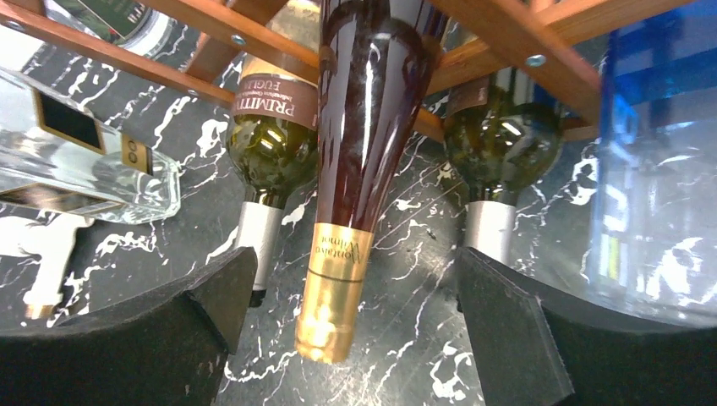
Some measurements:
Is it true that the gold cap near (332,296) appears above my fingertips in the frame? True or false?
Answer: False.
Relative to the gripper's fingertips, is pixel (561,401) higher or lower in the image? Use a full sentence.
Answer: In the image, pixel (561,401) appears lower than the gripper's fingertips.
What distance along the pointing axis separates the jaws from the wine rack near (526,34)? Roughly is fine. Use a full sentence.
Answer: In the pointing direction, the distance still to close between the jaws and the wine rack near (526,34) is 0.07 m.
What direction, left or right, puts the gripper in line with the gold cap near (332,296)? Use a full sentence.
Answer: To center on the gold cap near (332,296), the arm must translate left.
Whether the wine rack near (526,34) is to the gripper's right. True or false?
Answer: True
